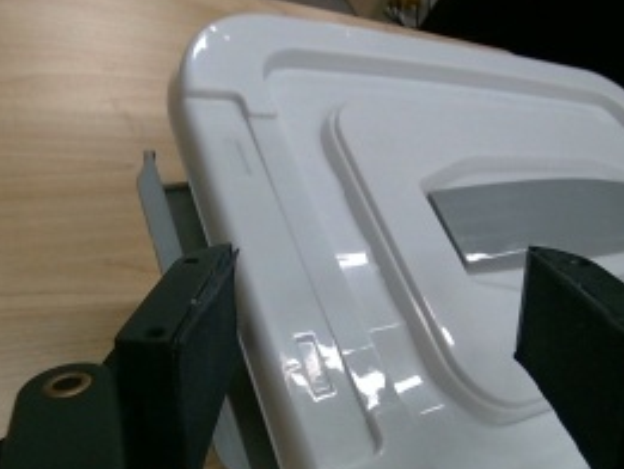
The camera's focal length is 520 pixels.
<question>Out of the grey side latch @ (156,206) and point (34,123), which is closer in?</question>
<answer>The grey side latch @ (156,206) is nearer the lens.</answer>
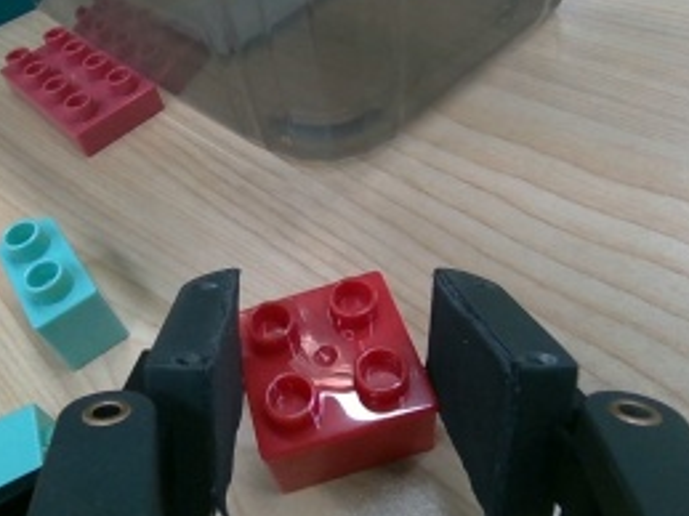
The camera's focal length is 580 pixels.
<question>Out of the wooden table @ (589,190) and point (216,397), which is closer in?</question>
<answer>Point (216,397) is nearer the lens.</answer>
